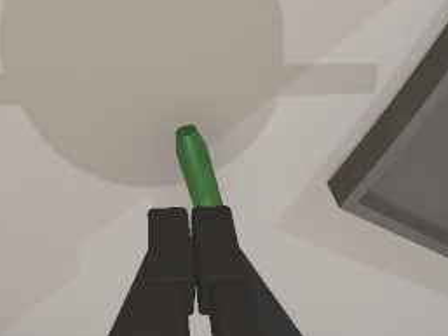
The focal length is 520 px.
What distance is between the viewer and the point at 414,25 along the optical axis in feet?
0.503

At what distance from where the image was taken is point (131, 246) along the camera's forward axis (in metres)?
0.187

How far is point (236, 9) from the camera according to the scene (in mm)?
142

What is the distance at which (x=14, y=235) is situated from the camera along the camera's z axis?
0.177 meters

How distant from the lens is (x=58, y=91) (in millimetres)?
148

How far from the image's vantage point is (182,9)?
0.459 feet

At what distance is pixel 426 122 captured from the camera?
0.564ft
